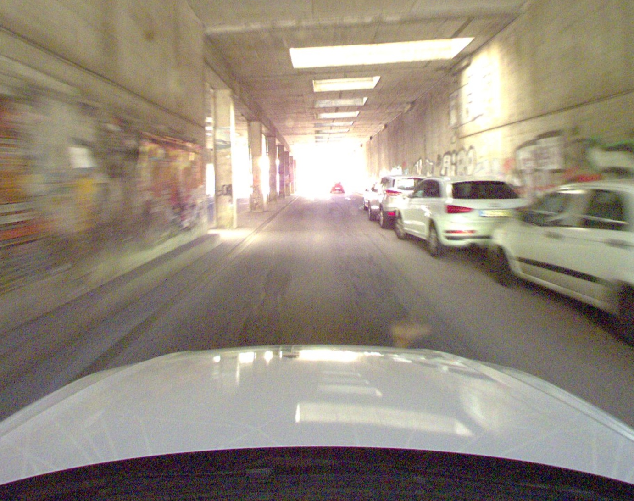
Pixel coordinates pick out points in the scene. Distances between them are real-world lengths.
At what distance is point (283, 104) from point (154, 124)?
13248mm

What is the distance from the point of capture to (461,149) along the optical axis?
14080mm

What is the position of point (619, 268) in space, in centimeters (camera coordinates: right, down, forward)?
(279, 14, 435)

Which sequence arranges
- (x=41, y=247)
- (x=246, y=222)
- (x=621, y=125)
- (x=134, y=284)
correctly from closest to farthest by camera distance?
(x=41, y=247) < (x=134, y=284) < (x=621, y=125) < (x=246, y=222)

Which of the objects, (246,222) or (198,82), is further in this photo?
(246,222)

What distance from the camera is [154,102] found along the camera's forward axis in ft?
21.3

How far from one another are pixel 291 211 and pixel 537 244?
17.1 m

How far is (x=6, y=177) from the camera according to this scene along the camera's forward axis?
11.0ft

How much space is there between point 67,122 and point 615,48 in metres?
7.83

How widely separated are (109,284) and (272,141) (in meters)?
22.8

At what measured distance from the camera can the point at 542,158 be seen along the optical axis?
9238mm

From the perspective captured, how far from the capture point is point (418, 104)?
1934 centimetres

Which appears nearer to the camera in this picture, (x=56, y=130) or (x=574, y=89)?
(x=56, y=130)

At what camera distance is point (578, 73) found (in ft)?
25.4

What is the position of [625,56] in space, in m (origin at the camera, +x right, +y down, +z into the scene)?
(4.65, -2.90, 6.56)

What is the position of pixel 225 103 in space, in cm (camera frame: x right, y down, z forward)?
(-278, -435, 1274)

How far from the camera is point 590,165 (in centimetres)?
776

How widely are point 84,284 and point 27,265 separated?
3.27 ft

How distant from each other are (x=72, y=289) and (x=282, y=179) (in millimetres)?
30320

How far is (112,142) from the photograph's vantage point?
5.17 meters

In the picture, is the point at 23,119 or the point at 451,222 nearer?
the point at 23,119

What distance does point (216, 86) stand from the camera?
12.2 metres

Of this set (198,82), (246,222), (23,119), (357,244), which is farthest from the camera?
(246,222)
